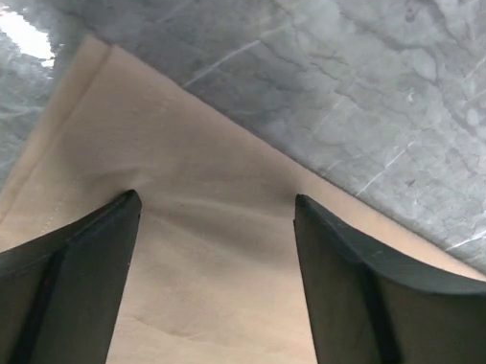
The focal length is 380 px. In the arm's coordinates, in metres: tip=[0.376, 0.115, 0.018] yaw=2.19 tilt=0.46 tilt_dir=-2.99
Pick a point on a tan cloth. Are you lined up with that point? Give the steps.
Tan cloth: pixel (214, 310)
Spot straight below the gripper: (210, 190)
Offset right in the picture ≈ 0.001 m
Offset up in the picture ≈ -0.076 m
Picture right, in the arm's axes = (cos(yaw), sin(yaw)) = (cos(2.19), sin(2.19)) = (-0.580, 0.814)
Picture up, in the arm's axes = (-sin(yaw), cos(yaw)) = (-0.814, -0.580)
Move = offset right × picture right + offset up × picture up = 0.001 × (-0.580, 0.814) + (-0.076) × (-0.814, -0.580) = (0.061, 0.045) m
Goal = tip + move = (0.376, 0.115) + (0.061, 0.045) = (0.437, 0.160) m
Length of the move = √(0.061² + 0.045²) = 0.076 m
Lined up (within 0.02 m)? 0.076 ≥ 0.02, so no
